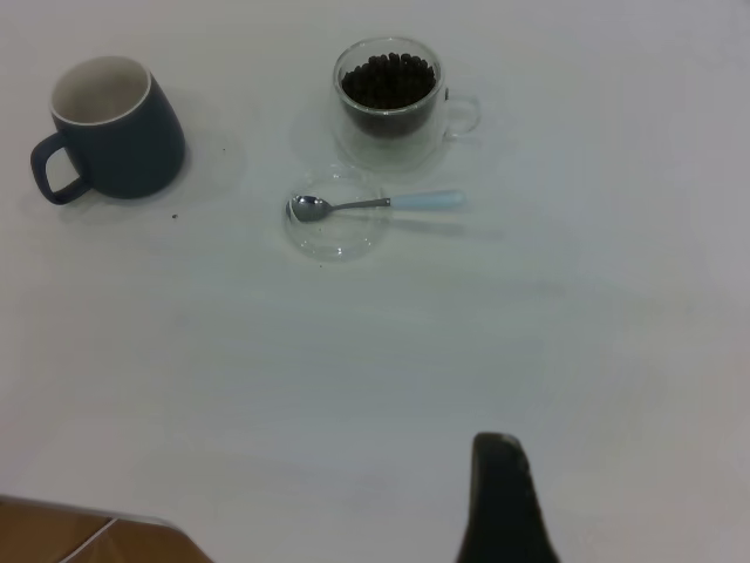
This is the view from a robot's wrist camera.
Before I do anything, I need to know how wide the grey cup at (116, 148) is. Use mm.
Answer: 96
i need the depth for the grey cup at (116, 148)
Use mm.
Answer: 548
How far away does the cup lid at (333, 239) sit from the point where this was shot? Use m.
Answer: 0.571
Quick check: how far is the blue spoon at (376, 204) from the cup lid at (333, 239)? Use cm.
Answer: 4.9
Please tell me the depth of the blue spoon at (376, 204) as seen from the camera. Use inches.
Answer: 23.1
